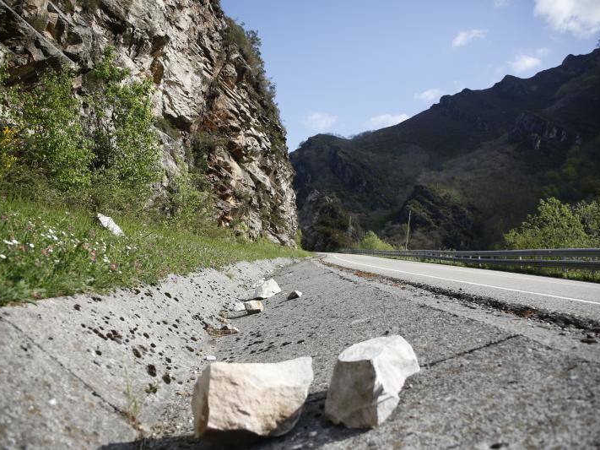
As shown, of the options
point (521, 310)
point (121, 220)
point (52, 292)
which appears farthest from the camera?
point (121, 220)

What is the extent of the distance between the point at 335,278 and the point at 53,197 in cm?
680

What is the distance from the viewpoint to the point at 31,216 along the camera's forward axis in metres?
4.67

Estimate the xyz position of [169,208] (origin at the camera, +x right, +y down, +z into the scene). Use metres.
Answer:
(-5.75, -0.70, 15.64)

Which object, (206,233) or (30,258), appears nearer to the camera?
(30,258)

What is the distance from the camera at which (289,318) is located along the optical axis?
5.56 m

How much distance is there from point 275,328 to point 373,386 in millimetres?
3163

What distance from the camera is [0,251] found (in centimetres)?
298

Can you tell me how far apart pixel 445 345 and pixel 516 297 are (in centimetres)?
309

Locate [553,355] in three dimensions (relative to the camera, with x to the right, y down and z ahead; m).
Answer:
(1.74, 0.89, 2.35)

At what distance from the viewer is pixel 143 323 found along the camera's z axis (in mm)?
3962

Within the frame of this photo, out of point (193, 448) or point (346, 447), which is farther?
point (193, 448)

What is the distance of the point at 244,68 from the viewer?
1255 inches

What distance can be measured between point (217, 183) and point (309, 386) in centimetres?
2361

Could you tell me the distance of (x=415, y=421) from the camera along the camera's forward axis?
2025 millimetres

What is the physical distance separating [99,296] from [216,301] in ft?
11.3

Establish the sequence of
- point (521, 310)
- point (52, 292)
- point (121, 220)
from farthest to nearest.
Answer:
point (121, 220)
point (521, 310)
point (52, 292)

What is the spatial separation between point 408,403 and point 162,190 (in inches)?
615

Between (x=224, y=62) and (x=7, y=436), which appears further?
(x=224, y=62)

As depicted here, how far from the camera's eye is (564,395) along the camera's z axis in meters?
1.89

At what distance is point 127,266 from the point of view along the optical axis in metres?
4.71

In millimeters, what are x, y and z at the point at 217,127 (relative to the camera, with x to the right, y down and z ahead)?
(-6175, -7325, 26470)

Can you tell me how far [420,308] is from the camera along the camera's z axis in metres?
4.22
